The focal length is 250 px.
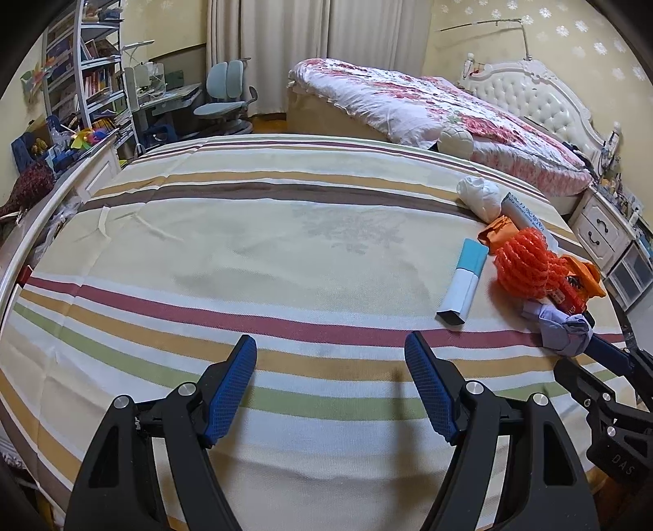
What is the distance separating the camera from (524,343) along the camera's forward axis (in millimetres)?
134

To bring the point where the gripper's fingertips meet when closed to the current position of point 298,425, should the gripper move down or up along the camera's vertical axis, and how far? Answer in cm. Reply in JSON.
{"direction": "down", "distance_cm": 3.7}

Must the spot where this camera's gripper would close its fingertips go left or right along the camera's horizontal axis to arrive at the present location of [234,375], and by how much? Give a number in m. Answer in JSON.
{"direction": "left", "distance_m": 0.037}

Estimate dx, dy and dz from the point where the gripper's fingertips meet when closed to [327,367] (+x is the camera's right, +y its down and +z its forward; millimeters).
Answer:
(-1, 13, -7)

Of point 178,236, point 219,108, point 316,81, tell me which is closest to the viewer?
point 178,236

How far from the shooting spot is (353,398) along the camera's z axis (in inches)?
4.46

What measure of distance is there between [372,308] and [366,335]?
0.019 metres

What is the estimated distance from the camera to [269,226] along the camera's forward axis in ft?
0.636

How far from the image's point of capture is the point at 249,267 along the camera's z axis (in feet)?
0.538

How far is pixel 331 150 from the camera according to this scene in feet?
0.997

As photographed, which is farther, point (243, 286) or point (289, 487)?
point (243, 286)

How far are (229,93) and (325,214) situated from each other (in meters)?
2.354

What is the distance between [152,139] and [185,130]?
34.37 inches

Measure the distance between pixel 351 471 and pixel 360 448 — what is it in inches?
0.50

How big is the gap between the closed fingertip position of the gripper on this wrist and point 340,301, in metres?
0.029

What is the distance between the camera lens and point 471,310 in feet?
0.496

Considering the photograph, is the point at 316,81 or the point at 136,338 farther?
the point at 316,81

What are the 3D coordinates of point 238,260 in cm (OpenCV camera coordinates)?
(-6.4, -1.0, 16.7)

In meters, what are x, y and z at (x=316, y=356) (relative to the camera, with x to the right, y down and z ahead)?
(-0.007, 0.043, 0.127)

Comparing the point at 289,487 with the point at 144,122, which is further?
the point at 144,122

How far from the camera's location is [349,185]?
24.2 cm

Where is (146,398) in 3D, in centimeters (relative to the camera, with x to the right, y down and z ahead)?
(-10.2, 6.8, 9.8)

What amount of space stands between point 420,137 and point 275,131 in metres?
1.961

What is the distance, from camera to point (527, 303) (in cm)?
14.6

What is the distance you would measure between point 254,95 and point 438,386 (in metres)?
2.422

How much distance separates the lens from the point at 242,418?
10.2cm

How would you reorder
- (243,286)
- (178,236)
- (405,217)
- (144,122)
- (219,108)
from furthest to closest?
(219,108) > (144,122) > (405,217) > (178,236) > (243,286)
